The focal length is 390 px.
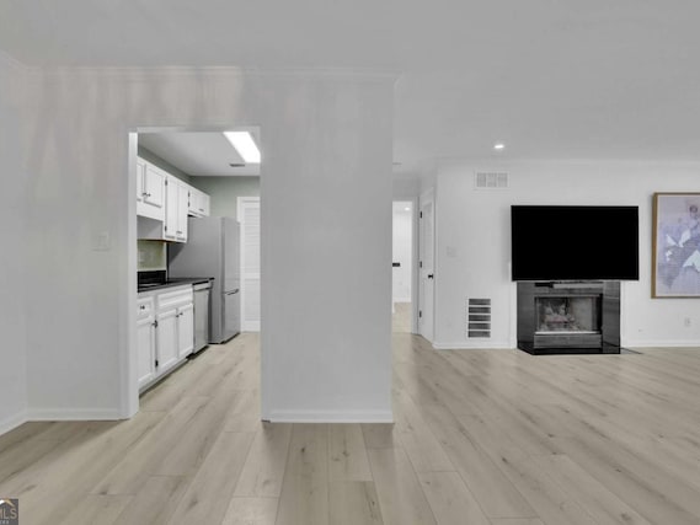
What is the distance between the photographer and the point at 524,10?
2.15 m

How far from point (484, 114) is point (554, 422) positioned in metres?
2.68

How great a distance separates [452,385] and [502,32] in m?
2.86

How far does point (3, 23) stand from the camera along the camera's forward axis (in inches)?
85.5

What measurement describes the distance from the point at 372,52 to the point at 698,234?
221 inches

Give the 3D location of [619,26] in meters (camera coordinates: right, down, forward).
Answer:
(1.55, -1.36, 2.33)

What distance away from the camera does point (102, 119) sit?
274cm

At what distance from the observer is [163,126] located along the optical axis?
278 centimetres

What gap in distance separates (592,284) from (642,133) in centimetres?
204

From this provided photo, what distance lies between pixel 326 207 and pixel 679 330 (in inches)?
223

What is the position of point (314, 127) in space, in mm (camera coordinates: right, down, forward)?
(-259, -970, 2802)

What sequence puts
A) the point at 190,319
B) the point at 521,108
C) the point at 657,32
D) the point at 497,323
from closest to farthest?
the point at 657,32 → the point at 521,108 → the point at 190,319 → the point at 497,323

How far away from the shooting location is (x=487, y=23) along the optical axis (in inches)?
89.2

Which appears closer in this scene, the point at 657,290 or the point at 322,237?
the point at 322,237

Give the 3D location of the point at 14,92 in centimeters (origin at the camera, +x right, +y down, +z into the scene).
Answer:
(-233, -118, 262)

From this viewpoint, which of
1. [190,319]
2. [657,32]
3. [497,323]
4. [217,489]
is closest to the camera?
[217,489]

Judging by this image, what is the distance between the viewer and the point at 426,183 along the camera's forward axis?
234 inches

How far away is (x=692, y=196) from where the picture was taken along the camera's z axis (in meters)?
5.59

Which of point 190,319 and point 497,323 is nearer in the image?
point 190,319

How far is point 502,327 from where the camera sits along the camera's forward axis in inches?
213

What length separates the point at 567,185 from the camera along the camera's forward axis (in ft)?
17.9

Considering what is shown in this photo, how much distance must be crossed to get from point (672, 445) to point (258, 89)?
142 inches

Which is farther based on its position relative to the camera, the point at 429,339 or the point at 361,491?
the point at 429,339
